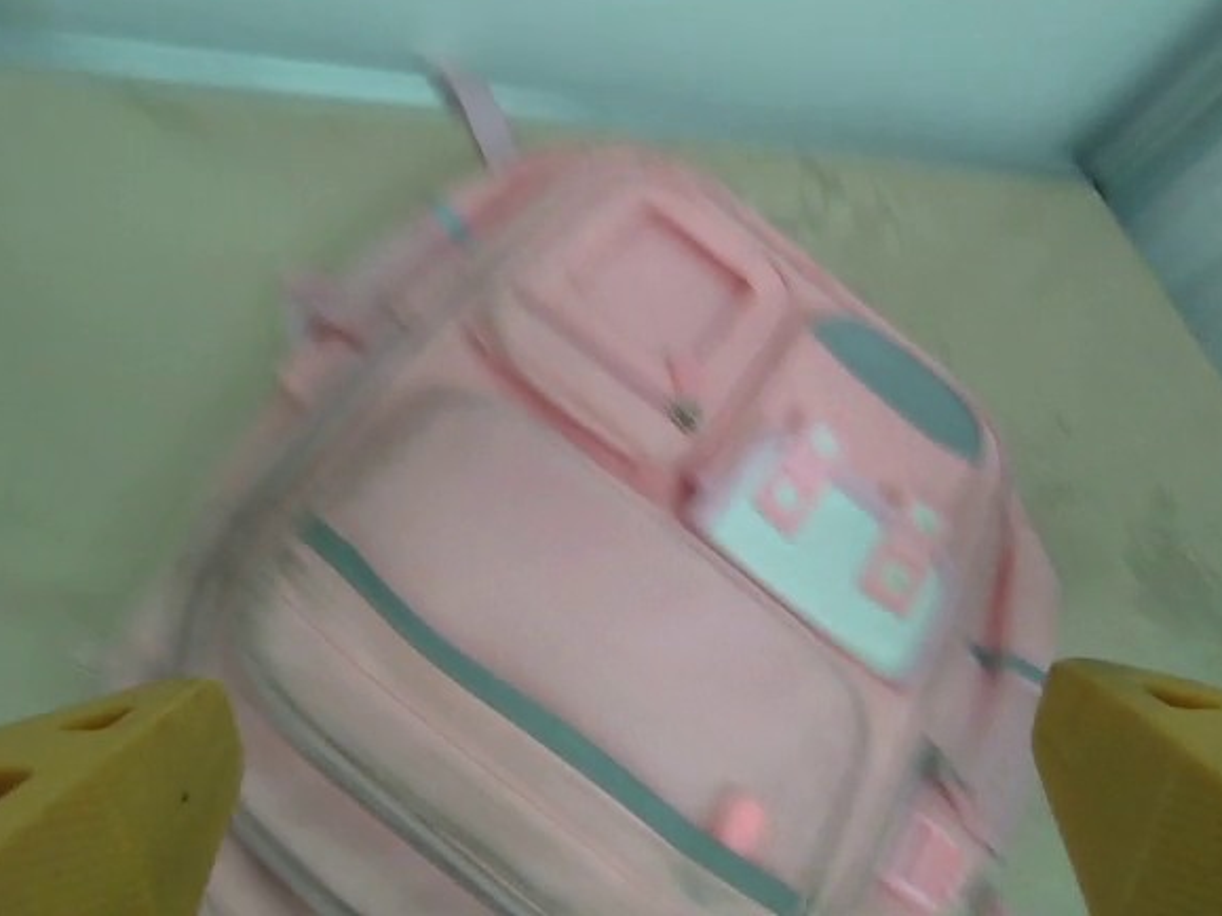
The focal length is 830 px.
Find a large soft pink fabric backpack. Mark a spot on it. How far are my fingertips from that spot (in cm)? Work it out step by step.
Where the fingertips would meet: at (639, 716), depth ≈ 9.3 cm
Large soft pink fabric backpack: at (617, 587), depth ≈ 30.7 cm
Forward = object depth - fingertip depth = 30.7 - 9.3 = 21.4 cm
Right of the fingertips ≈ -0.4 cm
Down from the fingertips ≈ 3.1 cm
Straight-line distance = sqrt(forward^2 + right^2 + down^2) = sqrt(21.4^2 + (-0.4)^2 + 3.1^2) = 21.6 cm
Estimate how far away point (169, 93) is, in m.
0.45
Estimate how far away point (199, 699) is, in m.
0.09
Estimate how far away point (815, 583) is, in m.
0.34
